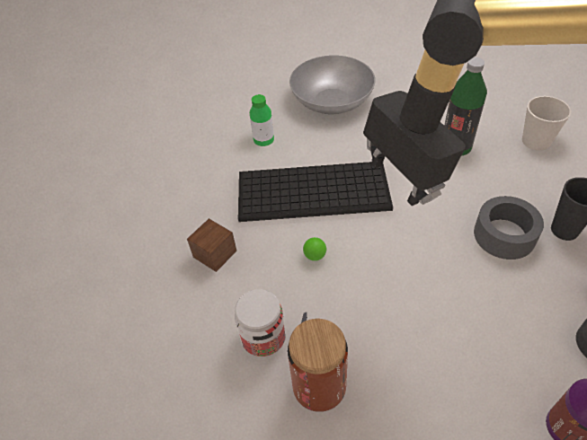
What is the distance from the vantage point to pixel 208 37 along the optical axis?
1.467 meters

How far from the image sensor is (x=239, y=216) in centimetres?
101.8

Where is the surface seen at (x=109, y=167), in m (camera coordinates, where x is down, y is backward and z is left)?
(-0.114, -1.150, 0.401)

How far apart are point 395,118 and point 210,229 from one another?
42.9 centimetres

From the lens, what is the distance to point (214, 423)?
0.779 meters

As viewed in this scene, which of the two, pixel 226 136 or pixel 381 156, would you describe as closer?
pixel 381 156

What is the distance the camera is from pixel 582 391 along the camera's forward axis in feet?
2.180

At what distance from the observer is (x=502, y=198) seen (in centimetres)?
96.4

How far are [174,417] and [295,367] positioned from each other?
0.747 feet

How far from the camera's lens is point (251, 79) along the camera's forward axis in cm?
132.9

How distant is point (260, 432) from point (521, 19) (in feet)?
2.058

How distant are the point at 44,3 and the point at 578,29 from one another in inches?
64.40

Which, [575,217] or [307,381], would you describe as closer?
[307,381]

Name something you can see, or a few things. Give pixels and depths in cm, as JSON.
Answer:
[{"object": "block", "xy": [212, 244], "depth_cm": 92.2}, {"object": "keyboard", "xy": [313, 191], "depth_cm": 104.5}, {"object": "bottle", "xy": [467, 104], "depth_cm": 100.8}]

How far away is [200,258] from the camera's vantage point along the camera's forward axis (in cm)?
95.5

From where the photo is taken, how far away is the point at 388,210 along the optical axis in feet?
3.347

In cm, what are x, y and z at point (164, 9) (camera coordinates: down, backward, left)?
(-62.9, -158.1, 38.6)
